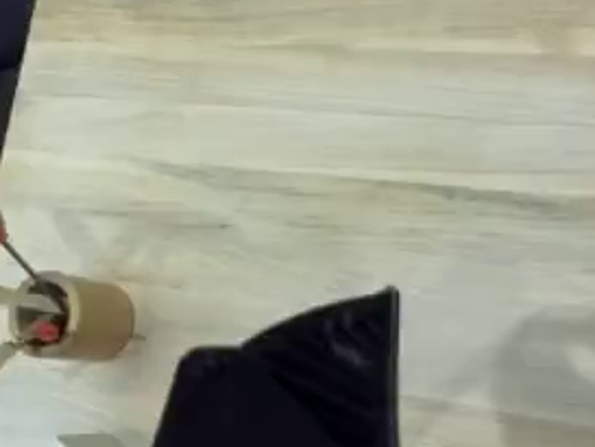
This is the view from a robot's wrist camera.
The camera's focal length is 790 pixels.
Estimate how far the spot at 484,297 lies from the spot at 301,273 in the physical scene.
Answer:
About 5.0 inches.
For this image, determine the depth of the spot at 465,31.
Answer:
Around 20.8 inches.
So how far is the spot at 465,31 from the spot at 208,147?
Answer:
8.0 inches
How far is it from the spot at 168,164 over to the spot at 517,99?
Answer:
Around 10.2 inches, point to point.
